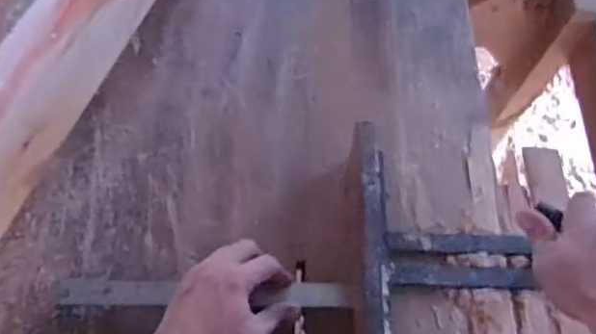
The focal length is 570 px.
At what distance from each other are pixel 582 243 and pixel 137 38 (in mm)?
571

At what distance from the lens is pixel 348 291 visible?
1.963 ft

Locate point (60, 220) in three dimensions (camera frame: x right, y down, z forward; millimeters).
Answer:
(-258, 59, 627)

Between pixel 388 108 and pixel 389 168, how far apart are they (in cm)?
8.6

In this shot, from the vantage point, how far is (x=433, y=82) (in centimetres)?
74.2

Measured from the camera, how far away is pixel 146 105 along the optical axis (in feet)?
2.304

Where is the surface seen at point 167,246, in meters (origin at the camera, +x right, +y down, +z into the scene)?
(-0.141, 0.086, 0.620)

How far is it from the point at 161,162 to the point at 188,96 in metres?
0.097

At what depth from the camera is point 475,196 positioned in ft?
2.190

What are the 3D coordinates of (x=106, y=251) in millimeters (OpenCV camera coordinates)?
(-204, 90, 613)

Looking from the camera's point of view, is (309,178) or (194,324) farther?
(309,178)

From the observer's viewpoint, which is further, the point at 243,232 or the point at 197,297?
the point at 243,232

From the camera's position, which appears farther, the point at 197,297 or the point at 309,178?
the point at 309,178

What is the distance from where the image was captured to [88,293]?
591 mm

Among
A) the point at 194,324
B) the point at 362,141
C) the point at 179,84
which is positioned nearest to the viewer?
the point at 194,324

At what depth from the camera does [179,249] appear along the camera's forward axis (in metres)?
0.620

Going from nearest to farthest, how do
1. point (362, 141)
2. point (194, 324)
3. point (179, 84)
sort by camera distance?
point (194, 324), point (362, 141), point (179, 84)

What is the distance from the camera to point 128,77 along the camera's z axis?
28.34 inches

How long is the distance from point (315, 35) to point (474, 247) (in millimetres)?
344

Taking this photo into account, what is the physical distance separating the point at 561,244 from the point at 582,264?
0.088ft

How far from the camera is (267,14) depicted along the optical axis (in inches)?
30.51

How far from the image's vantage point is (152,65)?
2.402 ft

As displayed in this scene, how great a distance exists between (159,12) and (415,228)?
1.437 feet
